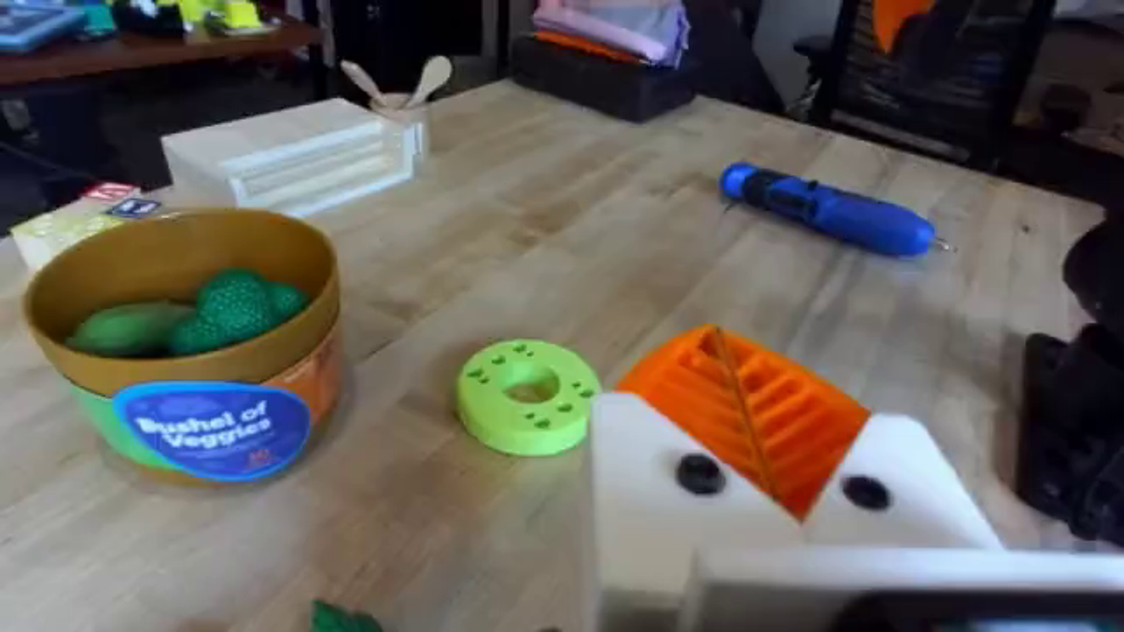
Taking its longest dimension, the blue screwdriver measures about 212 millimetres.
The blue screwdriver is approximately 47 millimetres in width.
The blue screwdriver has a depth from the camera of 620 millimetres.
